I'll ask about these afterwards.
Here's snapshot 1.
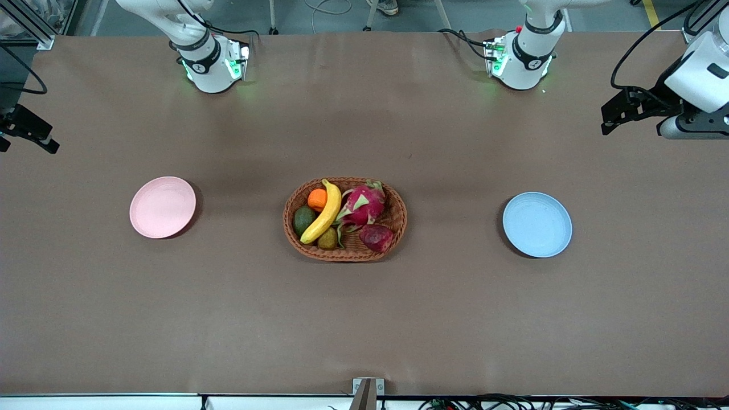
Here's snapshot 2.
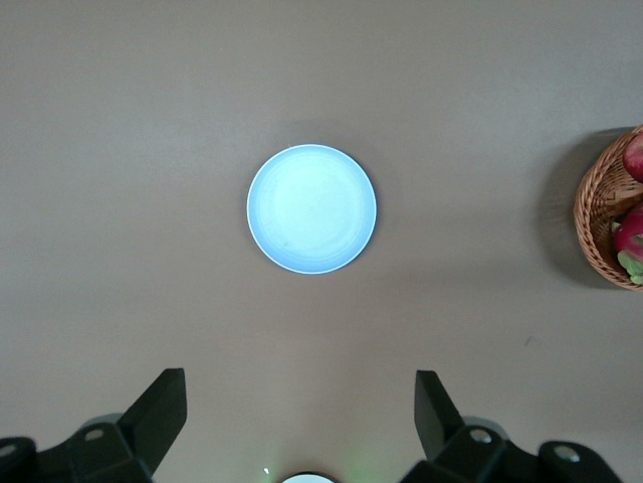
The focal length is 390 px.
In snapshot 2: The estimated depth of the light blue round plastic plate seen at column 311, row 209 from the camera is 61.0cm.
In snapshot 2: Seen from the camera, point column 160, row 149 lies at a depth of 60.9cm.
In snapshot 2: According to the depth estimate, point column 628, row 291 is 62.3cm from the camera.
